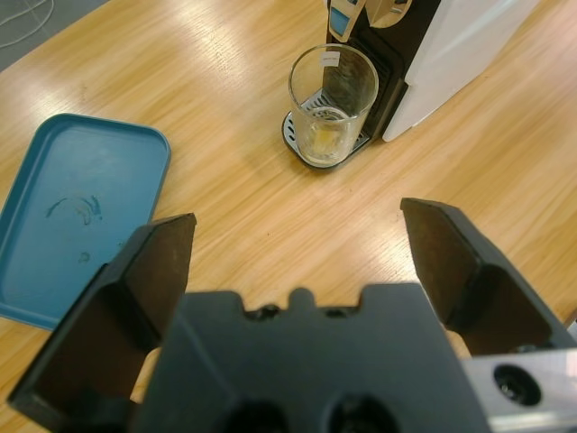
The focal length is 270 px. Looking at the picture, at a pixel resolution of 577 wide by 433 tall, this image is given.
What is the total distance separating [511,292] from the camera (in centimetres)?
6.5

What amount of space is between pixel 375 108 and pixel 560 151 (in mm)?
253

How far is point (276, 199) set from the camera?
30.9 centimetres

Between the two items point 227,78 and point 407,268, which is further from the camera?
point 227,78

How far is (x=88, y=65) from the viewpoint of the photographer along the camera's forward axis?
345 mm

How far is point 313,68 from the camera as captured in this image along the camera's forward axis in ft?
0.822

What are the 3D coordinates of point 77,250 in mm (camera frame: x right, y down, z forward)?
(-243, 18, 297)

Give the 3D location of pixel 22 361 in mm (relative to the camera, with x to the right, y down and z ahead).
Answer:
(-289, 135, 273)

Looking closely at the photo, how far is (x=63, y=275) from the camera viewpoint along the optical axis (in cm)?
29.1

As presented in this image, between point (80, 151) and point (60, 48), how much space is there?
0.168 meters

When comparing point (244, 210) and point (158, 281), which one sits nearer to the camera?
point (158, 281)

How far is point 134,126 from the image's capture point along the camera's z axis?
317 mm

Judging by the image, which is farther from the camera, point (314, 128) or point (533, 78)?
point (533, 78)

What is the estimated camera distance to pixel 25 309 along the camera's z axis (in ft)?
0.931

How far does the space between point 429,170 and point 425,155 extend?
1.9 centimetres

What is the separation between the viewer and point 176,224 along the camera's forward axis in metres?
0.104

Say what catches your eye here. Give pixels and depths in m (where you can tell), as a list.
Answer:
- white coffee machine (469, 45): 0.216 m
- empty-looking clear glass (333, 104)
- flat blue tray (72, 217): 0.304 m

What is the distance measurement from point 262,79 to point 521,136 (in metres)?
0.327
